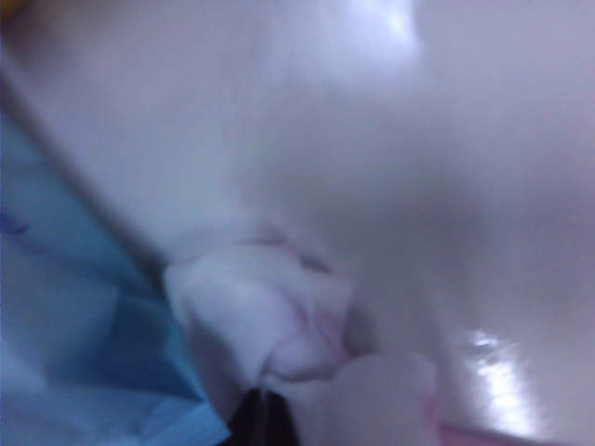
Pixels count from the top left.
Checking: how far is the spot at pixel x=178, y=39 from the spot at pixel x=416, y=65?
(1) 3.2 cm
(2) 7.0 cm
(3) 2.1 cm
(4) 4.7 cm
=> (4)
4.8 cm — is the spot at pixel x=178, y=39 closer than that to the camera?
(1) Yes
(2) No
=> (2)
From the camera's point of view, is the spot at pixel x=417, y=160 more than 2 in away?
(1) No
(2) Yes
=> (2)
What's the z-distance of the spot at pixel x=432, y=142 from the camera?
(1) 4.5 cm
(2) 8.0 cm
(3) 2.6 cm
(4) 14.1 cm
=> (2)
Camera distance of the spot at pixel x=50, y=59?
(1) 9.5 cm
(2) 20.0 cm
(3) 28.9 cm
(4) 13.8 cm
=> (1)
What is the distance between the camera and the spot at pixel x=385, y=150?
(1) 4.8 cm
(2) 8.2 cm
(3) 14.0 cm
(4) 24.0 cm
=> (2)
